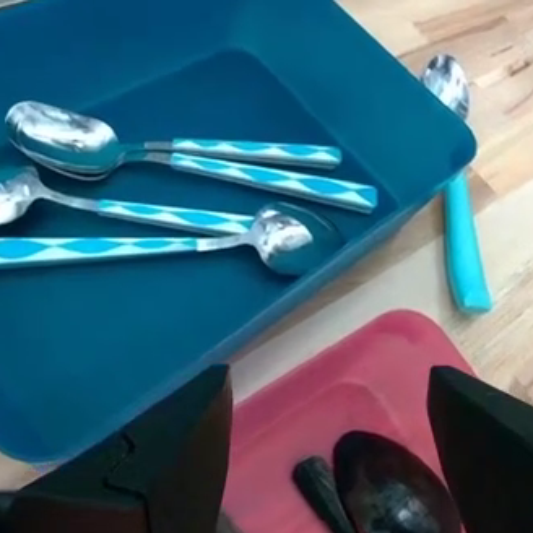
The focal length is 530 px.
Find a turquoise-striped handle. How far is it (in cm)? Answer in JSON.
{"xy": [340, 194], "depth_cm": 30.4}
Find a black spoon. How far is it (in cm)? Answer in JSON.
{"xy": [398, 502], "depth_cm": 23.6}
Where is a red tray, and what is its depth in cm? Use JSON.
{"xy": [355, 389], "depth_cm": 27.0}
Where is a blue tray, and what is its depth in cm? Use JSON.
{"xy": [67, 346], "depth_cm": 24.9}
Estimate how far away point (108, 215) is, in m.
0.27
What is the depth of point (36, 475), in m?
0.22
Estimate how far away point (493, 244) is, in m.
0.33
